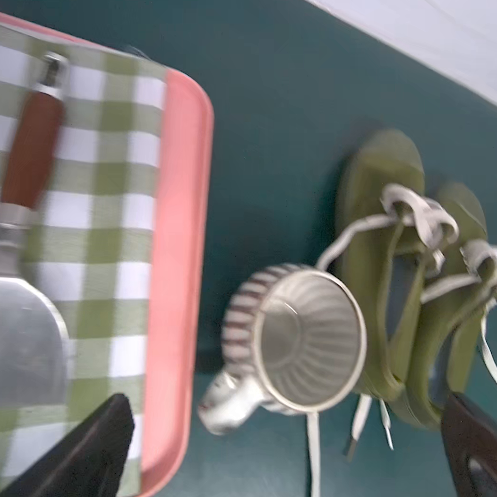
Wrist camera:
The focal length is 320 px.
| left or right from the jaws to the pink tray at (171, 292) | left |
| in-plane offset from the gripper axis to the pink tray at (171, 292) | 8.7 centimetres left, 5.7 centimetres down |
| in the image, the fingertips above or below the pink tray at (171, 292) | below |
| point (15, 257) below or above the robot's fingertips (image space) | above |
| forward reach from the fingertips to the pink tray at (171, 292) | 13.7 centimetres |
